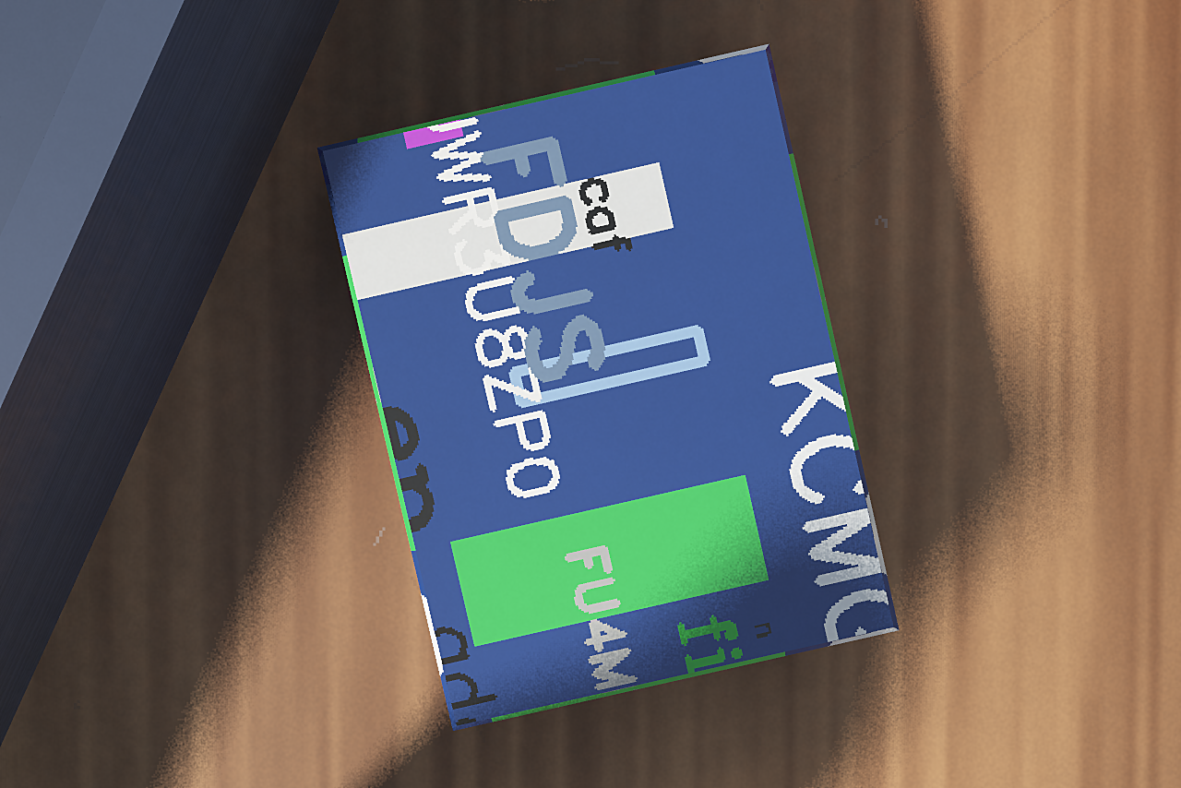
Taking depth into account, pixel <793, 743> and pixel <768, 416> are 6 cm apart.
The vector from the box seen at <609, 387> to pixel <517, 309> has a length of 2 cm.
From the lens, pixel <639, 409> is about 24 cm away.
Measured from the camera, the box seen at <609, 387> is 24 cm away.
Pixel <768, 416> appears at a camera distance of 24 cm.
